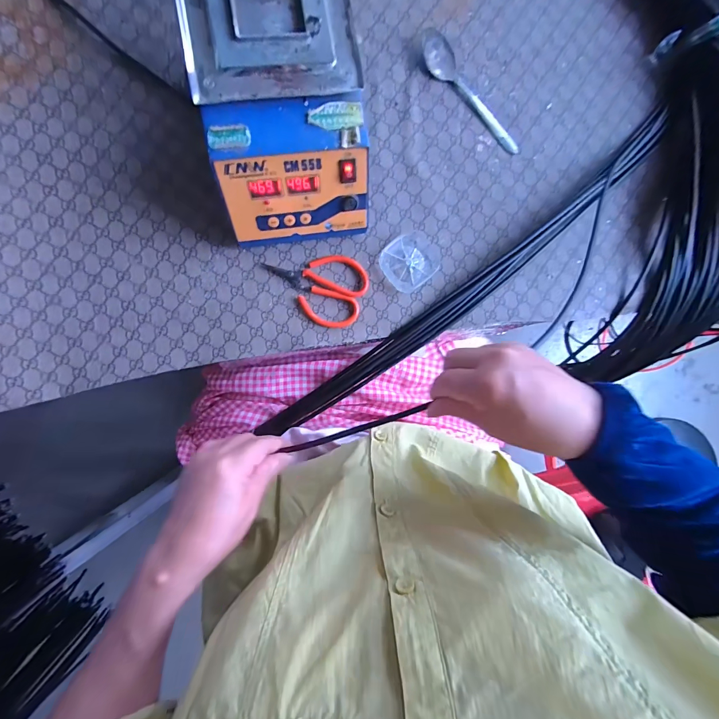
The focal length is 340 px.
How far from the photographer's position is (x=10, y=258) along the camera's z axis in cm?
34.0

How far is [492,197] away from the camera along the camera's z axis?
396mm

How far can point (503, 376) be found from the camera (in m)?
0.225

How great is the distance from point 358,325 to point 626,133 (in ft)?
1.250

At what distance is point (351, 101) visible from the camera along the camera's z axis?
294mm

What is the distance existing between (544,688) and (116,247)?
48.0cm

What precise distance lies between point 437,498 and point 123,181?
1.451 ft

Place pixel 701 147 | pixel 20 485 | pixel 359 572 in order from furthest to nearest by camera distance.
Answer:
1. pixel 20 485
2. pixel 701 147
3. pixel 359 572

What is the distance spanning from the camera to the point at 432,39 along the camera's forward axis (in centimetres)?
36.5

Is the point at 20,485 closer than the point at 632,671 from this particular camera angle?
No

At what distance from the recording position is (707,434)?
37.15 inches

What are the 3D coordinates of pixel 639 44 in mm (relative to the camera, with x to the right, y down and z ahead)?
(317, -357, 387)

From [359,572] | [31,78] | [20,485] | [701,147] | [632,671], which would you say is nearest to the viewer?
[632,671]

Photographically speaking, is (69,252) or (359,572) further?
(69,252)

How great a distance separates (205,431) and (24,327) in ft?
0.687

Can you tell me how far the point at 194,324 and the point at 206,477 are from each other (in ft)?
0.606

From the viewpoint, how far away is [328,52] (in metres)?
0.281

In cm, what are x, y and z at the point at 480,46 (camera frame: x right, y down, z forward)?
(13.6, -35.0, 38.2)

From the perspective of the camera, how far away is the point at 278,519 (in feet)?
1.119

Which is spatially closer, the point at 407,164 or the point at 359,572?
the point at 359,572

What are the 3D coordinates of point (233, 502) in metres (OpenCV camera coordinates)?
(-0.094, 0.106, 0.253)

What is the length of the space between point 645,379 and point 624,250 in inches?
33.38

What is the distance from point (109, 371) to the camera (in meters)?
0.358
